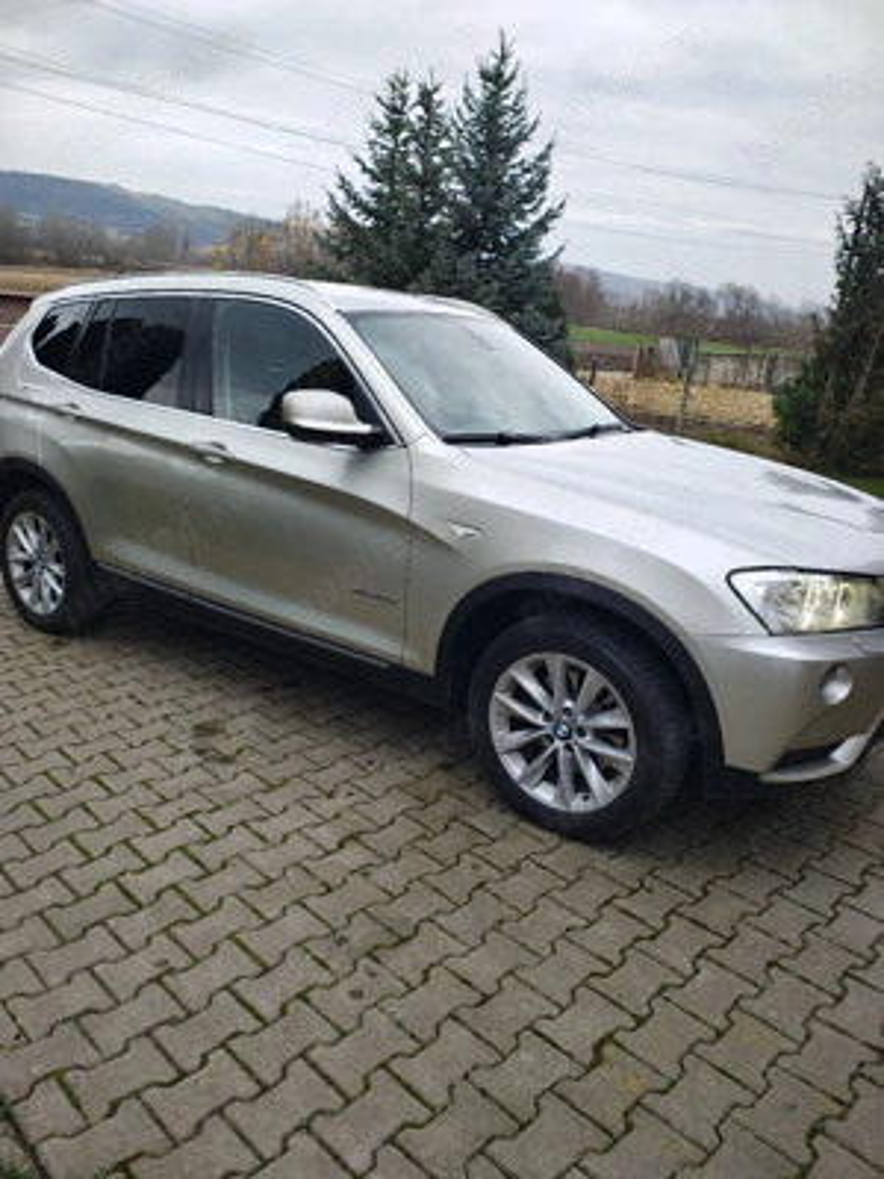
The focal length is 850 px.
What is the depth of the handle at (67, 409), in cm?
360.8
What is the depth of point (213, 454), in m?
3.08
